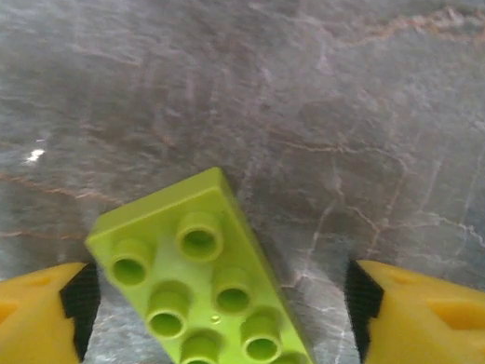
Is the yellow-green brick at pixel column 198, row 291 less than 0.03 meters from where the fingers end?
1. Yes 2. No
1.

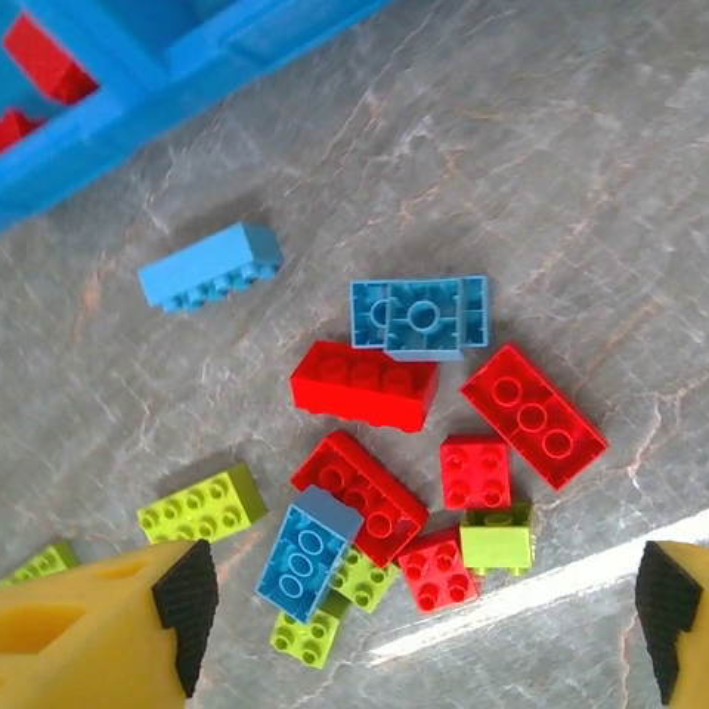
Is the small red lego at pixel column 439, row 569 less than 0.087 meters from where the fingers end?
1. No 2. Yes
1.

